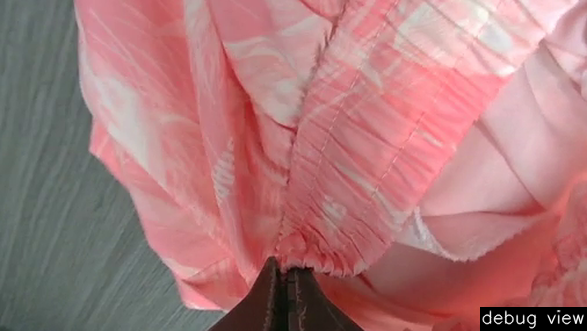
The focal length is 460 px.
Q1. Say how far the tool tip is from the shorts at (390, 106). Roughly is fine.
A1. The shorts at (390, 106) is located 65 mm from the end effector's fingertips.

